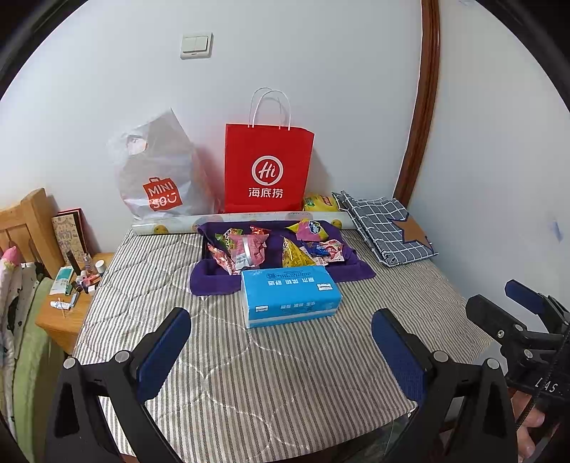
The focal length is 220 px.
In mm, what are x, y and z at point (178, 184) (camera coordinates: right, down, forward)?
(-254, -156, 484)

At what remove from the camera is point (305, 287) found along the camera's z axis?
346 mm

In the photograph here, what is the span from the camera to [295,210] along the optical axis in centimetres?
64.3

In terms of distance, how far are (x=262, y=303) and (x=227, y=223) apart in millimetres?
291

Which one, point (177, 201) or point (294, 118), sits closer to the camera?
point (177, 201)

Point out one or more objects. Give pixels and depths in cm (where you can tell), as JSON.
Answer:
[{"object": "purple cloth", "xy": [210, 281], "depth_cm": 37.1}, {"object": "wooden bedside stand", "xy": [63, 323]}, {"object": "yellow packet", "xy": [321, 204], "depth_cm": 68.8}, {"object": "checked cloth", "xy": [385, 228], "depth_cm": 63.2}, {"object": "blue tissue pack", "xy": [289, 294], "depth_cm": 33.2}, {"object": "grey plastic bag", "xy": [157, 171], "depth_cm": 43.7}]

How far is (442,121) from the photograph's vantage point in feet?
1.733

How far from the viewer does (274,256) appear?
1.637ft

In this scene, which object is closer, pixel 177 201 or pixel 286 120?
pixel 177 201

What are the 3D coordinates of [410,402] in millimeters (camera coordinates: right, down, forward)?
(200, 240, 231)

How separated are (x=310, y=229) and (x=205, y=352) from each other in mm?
353

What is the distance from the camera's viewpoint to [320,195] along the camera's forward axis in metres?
0.733

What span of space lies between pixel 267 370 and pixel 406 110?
91.3 centimetres

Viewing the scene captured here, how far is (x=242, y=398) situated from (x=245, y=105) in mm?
674

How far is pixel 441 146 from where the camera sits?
569 millimetres

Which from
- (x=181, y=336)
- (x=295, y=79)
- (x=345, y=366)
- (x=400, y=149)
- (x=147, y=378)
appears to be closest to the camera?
(x=147, y=378)

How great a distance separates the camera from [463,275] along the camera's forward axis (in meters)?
0.532

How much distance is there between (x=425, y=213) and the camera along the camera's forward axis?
70.6 centimetres
